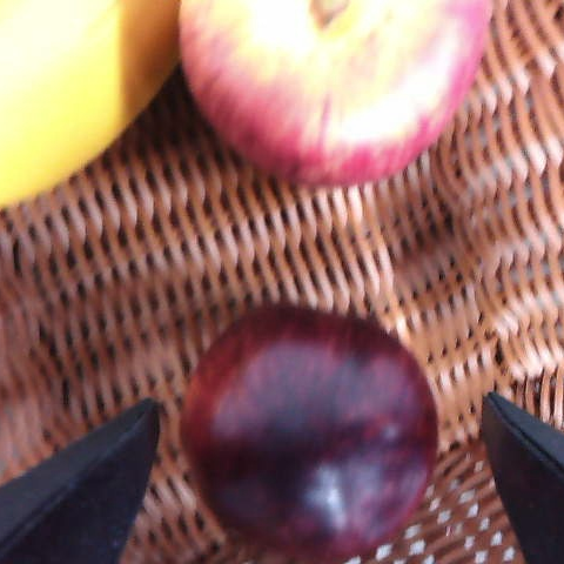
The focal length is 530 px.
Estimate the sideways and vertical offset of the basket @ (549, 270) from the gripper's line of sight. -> Slide 6.2 cm right and 2.2 cm up.
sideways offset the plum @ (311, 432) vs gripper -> 0.3 cm left.
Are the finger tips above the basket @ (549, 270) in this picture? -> No.
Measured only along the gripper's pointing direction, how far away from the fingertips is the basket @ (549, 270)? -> The basket @ (549, 270): 3.5 cm.
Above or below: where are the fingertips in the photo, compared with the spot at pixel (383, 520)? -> In the photo, the fingertips are above the spot at pixel (383, 520).
